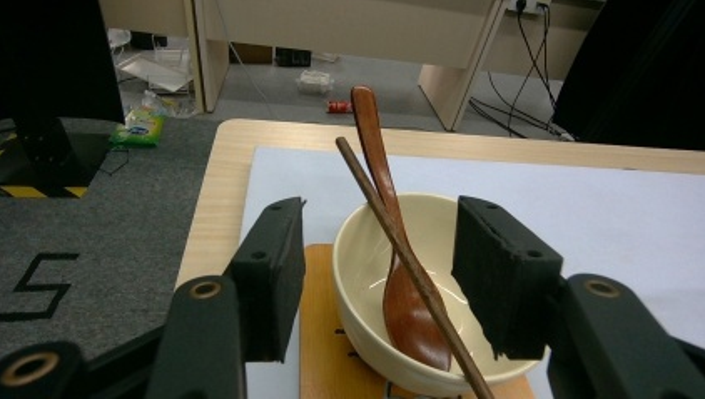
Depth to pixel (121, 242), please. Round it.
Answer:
Roughly 104 cm from the viewpoint.
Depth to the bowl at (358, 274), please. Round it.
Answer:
Roughly 23 cm from the viewpoint.
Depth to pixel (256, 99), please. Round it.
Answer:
Roughly 182 cm from the viewpoint.
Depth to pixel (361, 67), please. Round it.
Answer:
Roughly 237 cm from the viewpoint.
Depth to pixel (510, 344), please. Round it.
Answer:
Roughly 8 cm from the viewpoint.
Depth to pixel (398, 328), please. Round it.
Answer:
Roughly 20 cm from the viewpoint.
